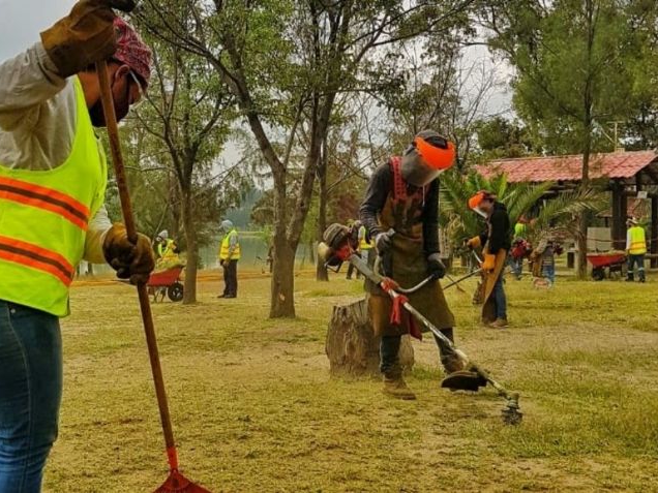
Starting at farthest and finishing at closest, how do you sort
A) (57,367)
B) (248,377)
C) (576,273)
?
(576,273)
(248,377)
(57,367)

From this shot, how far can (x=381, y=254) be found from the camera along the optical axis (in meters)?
5.98

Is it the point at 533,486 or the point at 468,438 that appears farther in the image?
the point at 468,438

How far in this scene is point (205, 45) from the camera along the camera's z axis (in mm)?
11473

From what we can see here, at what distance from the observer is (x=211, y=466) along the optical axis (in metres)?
3.98

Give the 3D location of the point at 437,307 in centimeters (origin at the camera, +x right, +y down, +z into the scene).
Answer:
(79, 45, 606)

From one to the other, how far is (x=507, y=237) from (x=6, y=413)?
897 cm

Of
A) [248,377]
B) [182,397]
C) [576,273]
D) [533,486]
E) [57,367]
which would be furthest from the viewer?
[576,273]

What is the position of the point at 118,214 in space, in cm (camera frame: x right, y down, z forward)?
(-710, -108, 2747)

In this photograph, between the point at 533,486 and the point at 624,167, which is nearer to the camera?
the point at 533,486

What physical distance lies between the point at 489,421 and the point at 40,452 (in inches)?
131

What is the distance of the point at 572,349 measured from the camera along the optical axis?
8.45m

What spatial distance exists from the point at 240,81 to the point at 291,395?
673cm

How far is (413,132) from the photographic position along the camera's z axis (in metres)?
22.4

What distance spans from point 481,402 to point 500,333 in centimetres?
478

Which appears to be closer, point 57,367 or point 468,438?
point 57,367

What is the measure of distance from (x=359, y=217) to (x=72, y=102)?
3.91m

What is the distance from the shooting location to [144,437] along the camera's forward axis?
4.55 meters

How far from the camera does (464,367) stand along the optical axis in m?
5.87

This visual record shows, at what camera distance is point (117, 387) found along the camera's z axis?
637 cm

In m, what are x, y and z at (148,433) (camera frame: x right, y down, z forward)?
(-1.03, 1.07, 4.65)

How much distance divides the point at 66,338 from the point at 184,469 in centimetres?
691

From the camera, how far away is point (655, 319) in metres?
11.3
